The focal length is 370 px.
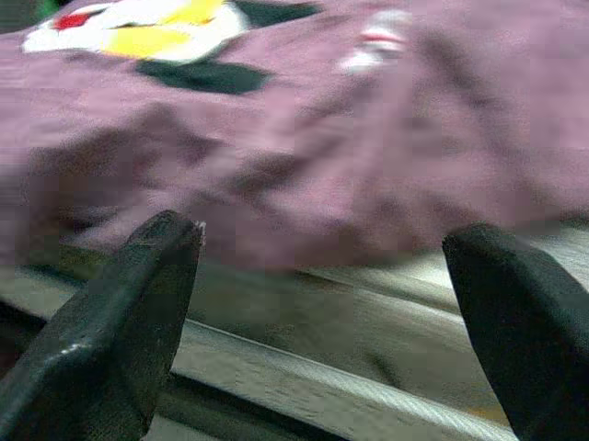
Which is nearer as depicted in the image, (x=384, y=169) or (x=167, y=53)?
(x=384, y=169)

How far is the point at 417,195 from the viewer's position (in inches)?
7.40

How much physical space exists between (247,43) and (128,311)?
0.33 m

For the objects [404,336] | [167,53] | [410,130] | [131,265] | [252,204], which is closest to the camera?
[131,265]

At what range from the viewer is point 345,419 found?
28.1 centimetres

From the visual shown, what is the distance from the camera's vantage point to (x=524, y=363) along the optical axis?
0.225ft

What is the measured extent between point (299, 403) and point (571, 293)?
0.891ft

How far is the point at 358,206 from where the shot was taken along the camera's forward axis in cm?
15.7

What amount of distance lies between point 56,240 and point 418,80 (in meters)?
0.19

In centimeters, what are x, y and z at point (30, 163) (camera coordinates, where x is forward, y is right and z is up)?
(15.8, -11.0, 2.3)

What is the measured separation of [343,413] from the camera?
275mm

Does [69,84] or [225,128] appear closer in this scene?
[225,128]

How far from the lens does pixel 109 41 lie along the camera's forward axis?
338 millimetres

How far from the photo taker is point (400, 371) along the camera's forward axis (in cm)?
22.5

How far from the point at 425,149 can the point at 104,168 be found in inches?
5.87

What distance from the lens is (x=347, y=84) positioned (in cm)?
16.3

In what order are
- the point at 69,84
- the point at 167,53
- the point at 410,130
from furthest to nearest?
the point at 167,53 > the point at 69,84 > the point at 410,130

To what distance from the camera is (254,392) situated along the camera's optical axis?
32.5cm

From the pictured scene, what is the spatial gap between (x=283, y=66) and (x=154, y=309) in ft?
0.90

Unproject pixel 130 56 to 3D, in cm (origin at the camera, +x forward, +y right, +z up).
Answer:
(29.7, -12.9, 12.8)

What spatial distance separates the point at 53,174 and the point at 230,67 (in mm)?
170

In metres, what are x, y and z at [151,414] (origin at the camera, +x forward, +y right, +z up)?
(0.074, -0.028, -0.039)

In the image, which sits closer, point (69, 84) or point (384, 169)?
point (384, 169)
